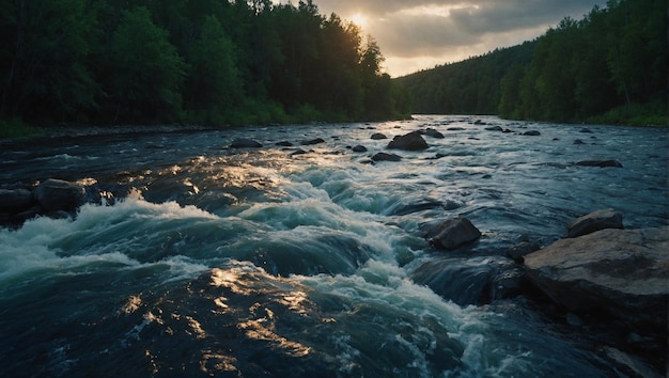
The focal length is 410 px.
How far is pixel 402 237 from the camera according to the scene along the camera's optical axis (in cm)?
934

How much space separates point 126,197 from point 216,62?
122 ft

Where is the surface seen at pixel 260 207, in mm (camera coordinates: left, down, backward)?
(2023, 509, -11062)

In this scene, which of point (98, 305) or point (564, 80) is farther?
point (564, 80)

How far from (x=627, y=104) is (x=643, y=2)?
1322cm

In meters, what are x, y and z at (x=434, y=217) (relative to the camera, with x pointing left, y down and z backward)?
(-2.65, 0.75, -10.79)

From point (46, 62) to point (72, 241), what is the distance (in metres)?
27.2

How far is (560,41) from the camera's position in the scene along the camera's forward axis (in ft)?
217

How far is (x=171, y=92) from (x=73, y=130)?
9.63m

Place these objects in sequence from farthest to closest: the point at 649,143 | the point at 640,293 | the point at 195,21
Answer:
the point at 195,21, the point at 649,143, the point at 640,293

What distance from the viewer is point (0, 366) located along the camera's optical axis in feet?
15.0

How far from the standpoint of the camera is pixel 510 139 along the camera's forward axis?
31562mm

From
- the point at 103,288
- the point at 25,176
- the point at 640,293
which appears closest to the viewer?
the point at 640,293

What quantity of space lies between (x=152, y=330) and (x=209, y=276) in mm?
1662

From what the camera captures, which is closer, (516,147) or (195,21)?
(516,147)

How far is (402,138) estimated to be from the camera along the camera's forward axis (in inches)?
1051

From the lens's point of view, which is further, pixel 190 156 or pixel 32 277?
pixel 190 156

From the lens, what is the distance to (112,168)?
16.8 metres

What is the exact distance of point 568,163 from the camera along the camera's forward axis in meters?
18.6

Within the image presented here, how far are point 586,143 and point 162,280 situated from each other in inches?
1098

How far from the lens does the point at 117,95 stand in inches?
1405

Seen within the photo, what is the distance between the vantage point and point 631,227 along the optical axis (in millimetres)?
9328

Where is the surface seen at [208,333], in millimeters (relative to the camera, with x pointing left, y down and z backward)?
(1580, 1823, -5113)
